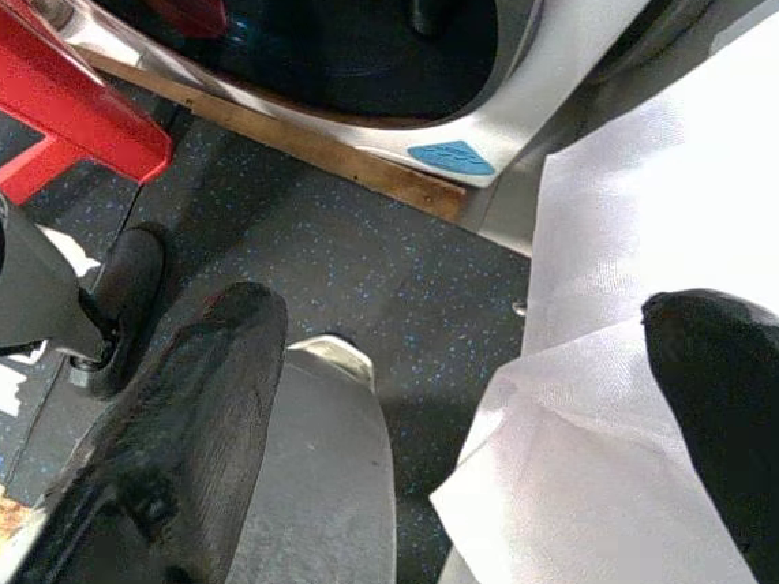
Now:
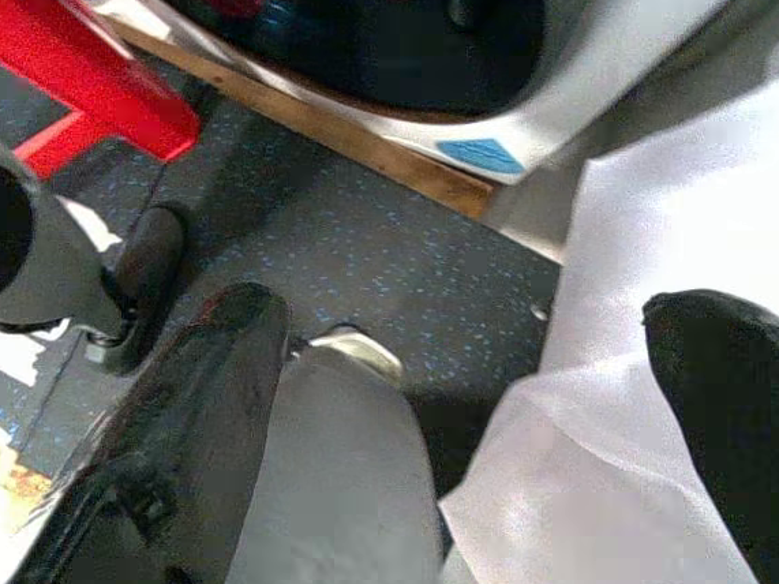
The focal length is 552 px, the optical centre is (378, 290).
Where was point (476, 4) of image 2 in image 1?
[436, 12]
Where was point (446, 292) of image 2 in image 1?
[427, 295]
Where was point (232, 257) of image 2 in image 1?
[213, 273]
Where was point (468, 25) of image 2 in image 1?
[429, 34]
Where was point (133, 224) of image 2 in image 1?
[111, 247]
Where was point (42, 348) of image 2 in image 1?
[24, 378]
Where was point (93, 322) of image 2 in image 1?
[74, 344]
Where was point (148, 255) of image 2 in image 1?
[128, 277]
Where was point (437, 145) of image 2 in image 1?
[408, 151]
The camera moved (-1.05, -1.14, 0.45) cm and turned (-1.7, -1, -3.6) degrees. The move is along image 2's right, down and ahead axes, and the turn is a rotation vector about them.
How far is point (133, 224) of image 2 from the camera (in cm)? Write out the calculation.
Match in image 1: (111, 247)
Lens distortion: small
Without the rotation = (111, 247) rotated by (1.7, 1, 3.6) degrees = (126, 215)
Shift in y = 215 - 224 = -9 px, too small to triangulate
Depth by eye ~ 65.7 cm
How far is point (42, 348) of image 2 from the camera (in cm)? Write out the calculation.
Match in image 1: (24, 378)
Lens distortion: small
Without the rotation = (24, 378) rotated by (1.7, 1, 3.6) degrees = (34, 339)
Shift in y = 339 - 348 = -9 px, too small to triangulate
Depth by eye ~ 66.3 cm
